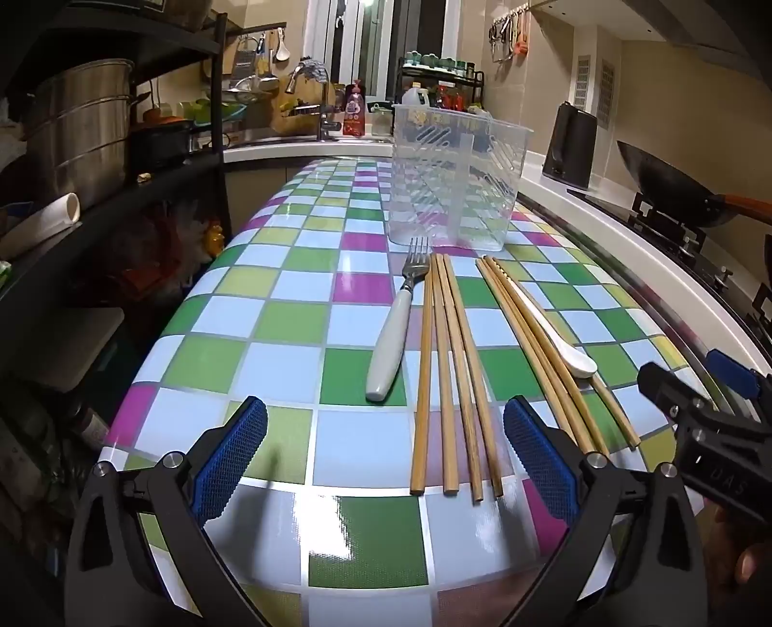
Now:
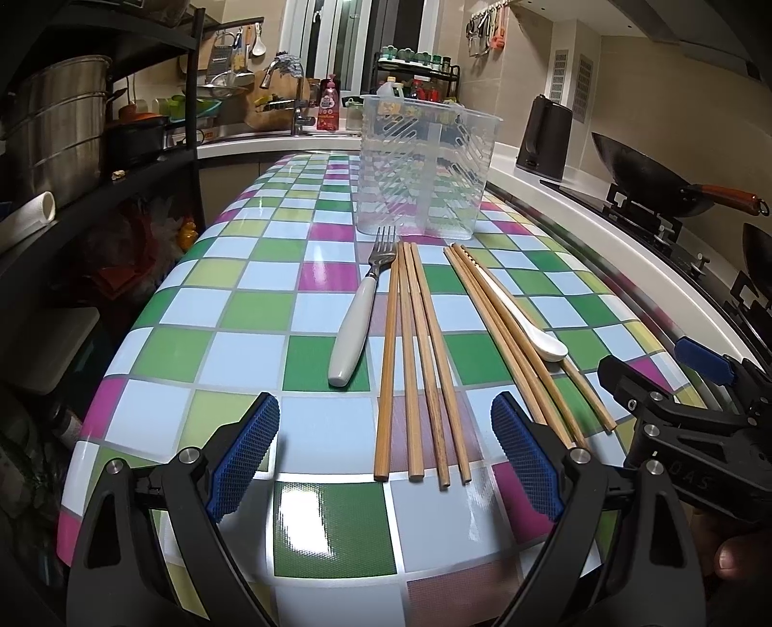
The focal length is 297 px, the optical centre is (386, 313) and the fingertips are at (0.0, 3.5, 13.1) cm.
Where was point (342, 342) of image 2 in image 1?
[379, 356]
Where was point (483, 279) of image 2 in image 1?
[515, 293]
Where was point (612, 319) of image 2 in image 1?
[639, 333]
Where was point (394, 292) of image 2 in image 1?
[428, 305]
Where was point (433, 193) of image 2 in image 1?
[464, 203]
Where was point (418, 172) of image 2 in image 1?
[450, 182]
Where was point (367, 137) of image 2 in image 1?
[399, 145]
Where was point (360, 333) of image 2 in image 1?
[397, 347]
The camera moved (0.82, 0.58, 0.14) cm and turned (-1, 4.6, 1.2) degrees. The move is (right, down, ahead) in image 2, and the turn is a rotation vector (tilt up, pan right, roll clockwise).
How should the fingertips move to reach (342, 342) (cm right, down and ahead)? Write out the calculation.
Same point in image 1: (379, 356)
Lens distortion: small
Without the rotation = (379, 356) rotated by (1, -4.6, -1.2) degrees = (356, 351)
Disparity in x = 356 − 342 = 14 px
Pixels from centre = 356 − 386 = -30 px
Depth = (focal length × move right − pixels from centre × move ahead) / disparity = (297 × 0.82 − (-30) × 0.14) / 14 = (243.54 − (-4.2)) / 14 = 247.74 / 14 = 17.7 cm
Right of the camera = (x − centre x) × depth / focal length = (342 − 386) × 17.7 / 297 = -2.6 cm
Down from the camera = (y − centre y) × depth / focal length = (342 − 313) × 17.7 / 297 = 1.7 cm
Offset = (right, down, depth) − fingertips = (-2.6, 1.7, 17.7) − (0.0, 3.5, 13.1) = (-2.6, -1.8, 4.6) cm
If I closed now, would that point be between the fingertips? no
